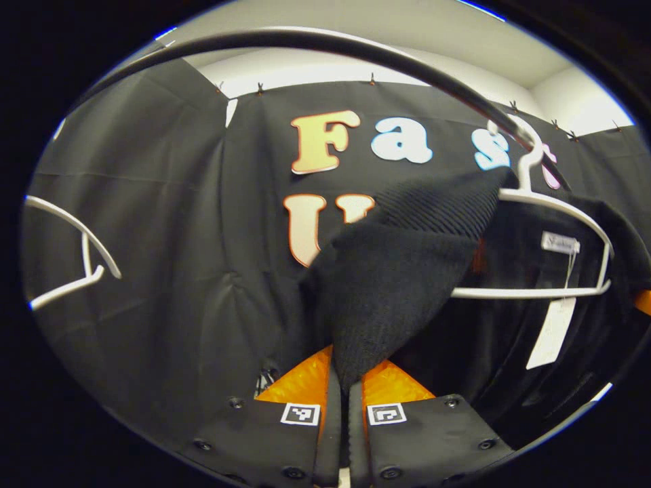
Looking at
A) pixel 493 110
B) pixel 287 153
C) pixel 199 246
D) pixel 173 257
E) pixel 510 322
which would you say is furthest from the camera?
pixel 287 153

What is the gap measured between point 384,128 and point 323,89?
1.432 feet

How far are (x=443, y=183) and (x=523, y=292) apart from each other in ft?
0.404

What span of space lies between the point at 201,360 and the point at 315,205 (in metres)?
0.846

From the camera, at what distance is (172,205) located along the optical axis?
2.025 ft

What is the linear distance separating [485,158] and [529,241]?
33.98 inches

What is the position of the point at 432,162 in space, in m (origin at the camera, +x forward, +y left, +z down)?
(0.737, -0.420, -0.377)

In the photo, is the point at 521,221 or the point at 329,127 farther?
the point at 329,127

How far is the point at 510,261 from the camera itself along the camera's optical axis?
0.128 meters

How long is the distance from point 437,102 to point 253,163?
3.102 ft

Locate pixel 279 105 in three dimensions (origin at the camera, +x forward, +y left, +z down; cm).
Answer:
(88.9, 25.8, -81.0)

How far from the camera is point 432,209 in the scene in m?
0.123

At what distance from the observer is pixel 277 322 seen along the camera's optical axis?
95.8 centimetres

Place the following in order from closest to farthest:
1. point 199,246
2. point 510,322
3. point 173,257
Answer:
point 510,322
point 173,257
point 199,246

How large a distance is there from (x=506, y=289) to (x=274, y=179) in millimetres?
916

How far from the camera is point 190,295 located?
0.673m

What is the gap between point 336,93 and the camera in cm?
83.0

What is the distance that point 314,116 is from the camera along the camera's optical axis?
846mm

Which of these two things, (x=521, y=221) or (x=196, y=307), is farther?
(x=196, y=307)

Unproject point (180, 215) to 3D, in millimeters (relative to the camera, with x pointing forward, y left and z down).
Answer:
(660, 533, -119)

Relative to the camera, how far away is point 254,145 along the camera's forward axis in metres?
0.900

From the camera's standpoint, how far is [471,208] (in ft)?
0.368

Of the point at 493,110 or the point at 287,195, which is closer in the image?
the point at 493,110
